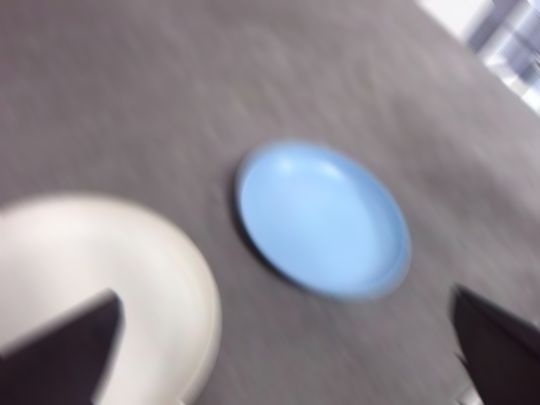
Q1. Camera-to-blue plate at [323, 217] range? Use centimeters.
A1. about 50.4 cm

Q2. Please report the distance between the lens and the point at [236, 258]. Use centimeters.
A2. about 43.5 cm

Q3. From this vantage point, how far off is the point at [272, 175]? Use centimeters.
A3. about 51.2 cm

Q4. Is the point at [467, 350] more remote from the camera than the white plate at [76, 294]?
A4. no

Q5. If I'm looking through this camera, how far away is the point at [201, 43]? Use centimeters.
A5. about 63.7 cm

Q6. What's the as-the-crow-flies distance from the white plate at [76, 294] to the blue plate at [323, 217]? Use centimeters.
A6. about 26.2 cm

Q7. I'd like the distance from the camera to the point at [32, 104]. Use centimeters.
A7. about 46.2 cm

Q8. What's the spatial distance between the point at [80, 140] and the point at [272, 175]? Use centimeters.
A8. about 20.3 cm

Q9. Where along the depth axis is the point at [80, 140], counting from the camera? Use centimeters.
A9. about 45.5 cm

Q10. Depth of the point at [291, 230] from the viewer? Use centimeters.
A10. about 47.5 cm

